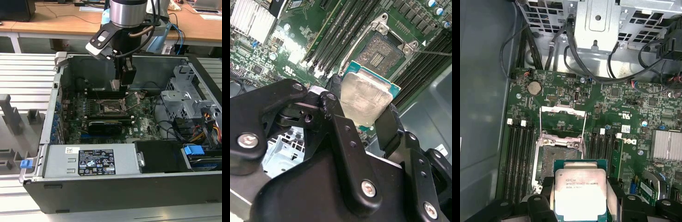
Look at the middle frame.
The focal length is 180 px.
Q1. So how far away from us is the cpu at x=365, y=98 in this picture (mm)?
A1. Somewhere near 144 millimetres.

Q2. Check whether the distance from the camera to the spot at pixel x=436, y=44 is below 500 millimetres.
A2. Yes

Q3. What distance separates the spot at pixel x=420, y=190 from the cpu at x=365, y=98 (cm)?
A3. Best guess: 8 centimetres.

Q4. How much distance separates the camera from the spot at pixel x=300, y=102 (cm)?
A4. Roughly 10 centimetres from the viewpoint.

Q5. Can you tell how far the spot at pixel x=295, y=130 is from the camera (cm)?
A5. It's about 35 centimetres away.

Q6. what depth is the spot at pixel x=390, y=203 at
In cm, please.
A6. About 7 centimetres.

